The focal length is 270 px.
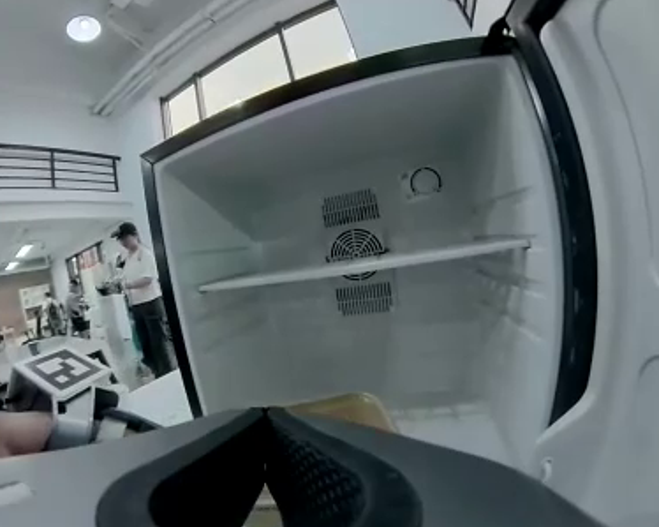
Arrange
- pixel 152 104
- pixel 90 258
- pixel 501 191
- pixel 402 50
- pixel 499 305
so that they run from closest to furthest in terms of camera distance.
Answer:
pixel 402 50 < pixel 501 191 < pixel 499 305 < pixel 152 104 < pixel 90 258

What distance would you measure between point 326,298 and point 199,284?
218 millimetres

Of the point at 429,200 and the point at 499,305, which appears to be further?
the point at 429,200

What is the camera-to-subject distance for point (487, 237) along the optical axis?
0.33m

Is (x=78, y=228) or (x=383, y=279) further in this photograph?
(x=78, y=228)

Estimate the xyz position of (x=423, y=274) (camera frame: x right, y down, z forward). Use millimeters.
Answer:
(147, 15, 416)

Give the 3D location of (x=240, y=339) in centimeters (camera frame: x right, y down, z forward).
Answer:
(-13.2, 11.6, 37.5)

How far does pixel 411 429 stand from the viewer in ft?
1.17

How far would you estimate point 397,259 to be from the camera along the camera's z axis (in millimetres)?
255

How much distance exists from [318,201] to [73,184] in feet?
17.01

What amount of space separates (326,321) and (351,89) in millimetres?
347

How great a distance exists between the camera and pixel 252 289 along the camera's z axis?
43.2cm

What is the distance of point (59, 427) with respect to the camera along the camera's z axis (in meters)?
0.10

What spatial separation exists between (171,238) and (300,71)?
4044mm

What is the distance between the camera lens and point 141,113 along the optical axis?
378.0 centimetres

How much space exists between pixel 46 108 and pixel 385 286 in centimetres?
577.3

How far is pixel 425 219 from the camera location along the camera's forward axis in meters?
0.41

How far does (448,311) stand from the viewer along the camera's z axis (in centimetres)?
41.3

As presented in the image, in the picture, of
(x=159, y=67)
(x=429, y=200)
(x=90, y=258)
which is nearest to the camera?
(x=429, y=200)

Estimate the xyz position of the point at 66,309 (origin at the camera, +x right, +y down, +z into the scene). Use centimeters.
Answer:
(-498.2, 85.0, 347.9)

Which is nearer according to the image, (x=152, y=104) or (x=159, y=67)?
(x=159, y=67)

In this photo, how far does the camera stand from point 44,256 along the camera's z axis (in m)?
3.74

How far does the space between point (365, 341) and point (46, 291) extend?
7.01 meters
